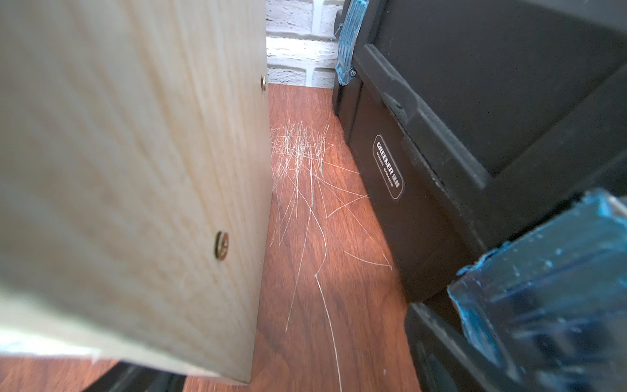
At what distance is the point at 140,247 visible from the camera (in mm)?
41

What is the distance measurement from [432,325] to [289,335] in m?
0.101

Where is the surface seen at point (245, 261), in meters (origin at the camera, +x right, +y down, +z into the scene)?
(-0.031, 0.032, 0.114)

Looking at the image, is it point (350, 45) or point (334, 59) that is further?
point (334, 59)

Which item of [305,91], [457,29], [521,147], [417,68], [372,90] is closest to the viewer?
[521,147]

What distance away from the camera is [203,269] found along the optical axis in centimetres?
6.3

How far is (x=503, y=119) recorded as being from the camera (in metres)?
0.096

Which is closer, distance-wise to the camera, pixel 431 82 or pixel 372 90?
pixel 431 82

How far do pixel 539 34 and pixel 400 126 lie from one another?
7.9 cm

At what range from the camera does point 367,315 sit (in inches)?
6.32

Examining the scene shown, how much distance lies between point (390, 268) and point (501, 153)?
0.383 ft

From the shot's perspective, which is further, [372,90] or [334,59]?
[334,59]

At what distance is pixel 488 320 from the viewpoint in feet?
0.307

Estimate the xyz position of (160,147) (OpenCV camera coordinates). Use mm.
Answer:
(-28, -9, 42)

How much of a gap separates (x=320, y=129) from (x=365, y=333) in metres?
0.229

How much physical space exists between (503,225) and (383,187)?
0.116 meters

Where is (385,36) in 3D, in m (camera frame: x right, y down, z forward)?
(0.068, -0.126, 0.186)

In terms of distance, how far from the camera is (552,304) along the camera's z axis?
0.235ft

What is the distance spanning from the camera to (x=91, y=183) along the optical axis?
0.033 meters

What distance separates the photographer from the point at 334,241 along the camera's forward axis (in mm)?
197

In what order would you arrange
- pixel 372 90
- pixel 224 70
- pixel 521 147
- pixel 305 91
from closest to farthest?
pixel 224 70 → pixel 521 147 → pixel 372 90 → pixel 305 91

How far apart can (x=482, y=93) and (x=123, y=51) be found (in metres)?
0.136

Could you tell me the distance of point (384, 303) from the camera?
0.167 m
